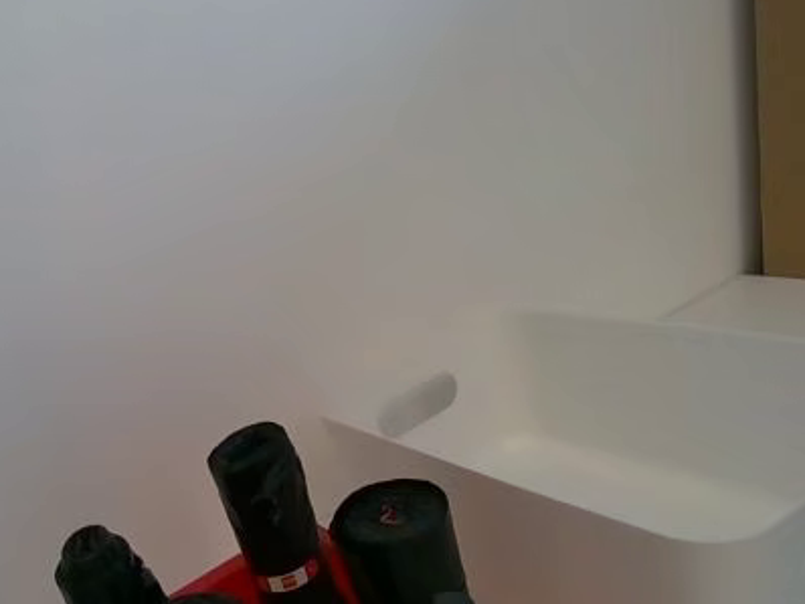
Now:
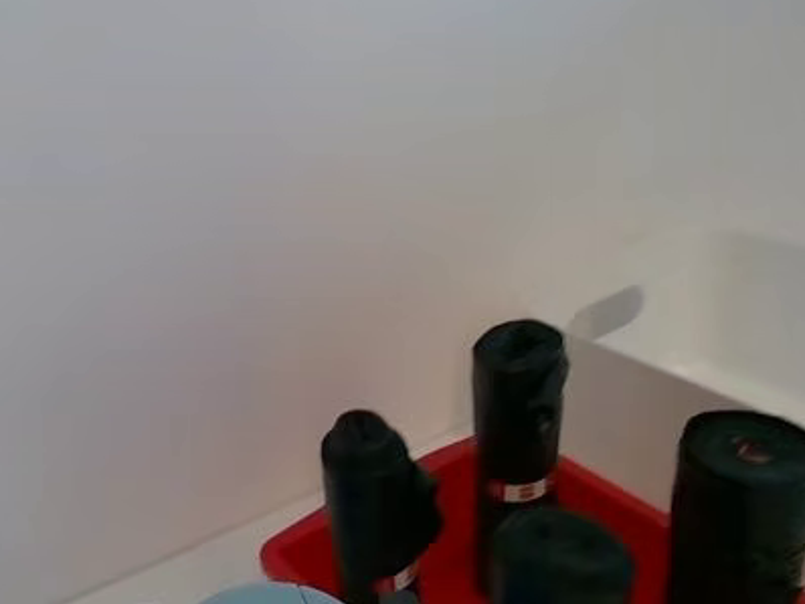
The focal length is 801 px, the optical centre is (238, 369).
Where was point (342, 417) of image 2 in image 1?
[73, 534]
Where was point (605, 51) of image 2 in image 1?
[365, 175]
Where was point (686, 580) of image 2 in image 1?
out of view
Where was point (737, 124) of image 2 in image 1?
[522, 216]
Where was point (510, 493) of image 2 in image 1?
[274, 585]
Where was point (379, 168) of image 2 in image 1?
[162, 306]
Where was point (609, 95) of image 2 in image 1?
[381, 211]
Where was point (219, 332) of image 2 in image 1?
[32, 472]
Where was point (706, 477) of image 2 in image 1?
[351, 544]
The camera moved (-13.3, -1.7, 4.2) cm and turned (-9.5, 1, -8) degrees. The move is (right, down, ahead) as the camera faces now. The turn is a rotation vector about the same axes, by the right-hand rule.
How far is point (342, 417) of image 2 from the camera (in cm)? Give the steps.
In image 1: (73, 534)
Lens distortion: small
With the camera's turn undone = (73, 534) rotated by (9.5, -1, 8) degrees = (50, 375)
Shift in x = 50 - 342 = -292 px
Pixels from centre = 50 - 238 = -188 px
Depth = (focal length · move right - pixels from centre · move ahead) / shift = (801 · (-13.3) - (-188) · 4.2) / (-292) = (-10653.3 - (-789.6)) / (-292) = -9863.7 / (-292) = 33.8 cm
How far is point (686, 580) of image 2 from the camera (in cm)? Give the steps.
In image 1: out of view, so can't triangulate
Depth ≈ 30.5 cm
